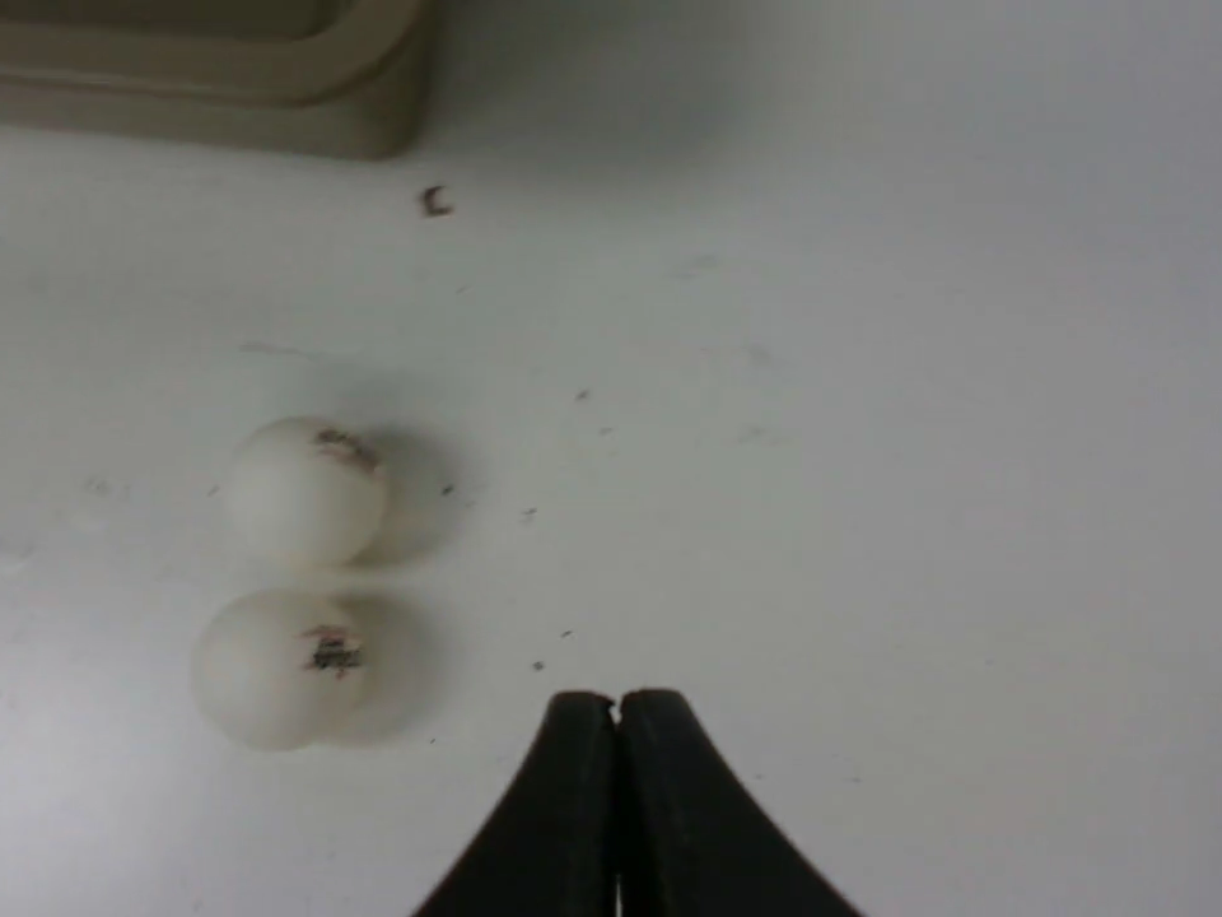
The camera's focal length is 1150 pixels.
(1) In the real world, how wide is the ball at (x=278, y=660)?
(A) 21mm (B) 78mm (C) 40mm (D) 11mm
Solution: (C)
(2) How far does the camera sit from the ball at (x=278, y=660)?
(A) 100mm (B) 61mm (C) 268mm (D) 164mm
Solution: (C)
